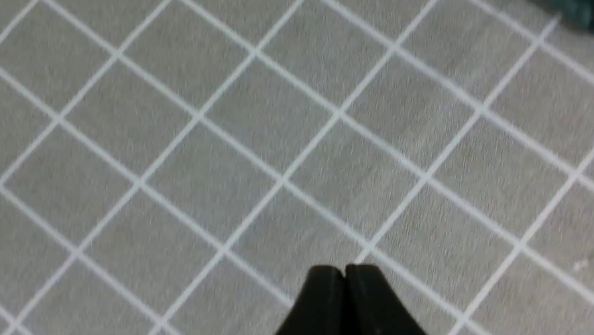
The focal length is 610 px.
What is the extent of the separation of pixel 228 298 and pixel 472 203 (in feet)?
0.367

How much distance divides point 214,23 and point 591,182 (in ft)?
0.595

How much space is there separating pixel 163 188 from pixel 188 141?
0.024 meters

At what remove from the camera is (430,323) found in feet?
0.831

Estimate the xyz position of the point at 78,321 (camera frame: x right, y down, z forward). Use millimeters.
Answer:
(-93, 65, 267)

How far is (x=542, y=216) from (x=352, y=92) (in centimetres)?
9.7

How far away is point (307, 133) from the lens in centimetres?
27.0

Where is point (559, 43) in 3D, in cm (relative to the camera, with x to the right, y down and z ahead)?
(11.6, -5.5, 26.4)

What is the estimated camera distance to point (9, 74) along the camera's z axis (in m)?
0.289

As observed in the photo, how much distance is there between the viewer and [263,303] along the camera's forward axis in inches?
10.26

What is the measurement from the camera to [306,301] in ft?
0.323

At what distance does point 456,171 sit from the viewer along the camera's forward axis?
0.260 m

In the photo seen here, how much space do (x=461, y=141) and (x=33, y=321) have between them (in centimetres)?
20.0

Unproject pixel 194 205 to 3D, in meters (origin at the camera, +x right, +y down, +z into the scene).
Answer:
(-0.045, 0.016, 0.270)

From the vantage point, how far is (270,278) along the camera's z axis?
262mm

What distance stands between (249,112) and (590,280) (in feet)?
0.531

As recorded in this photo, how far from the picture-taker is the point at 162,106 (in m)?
0.280

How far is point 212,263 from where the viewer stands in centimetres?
26.5
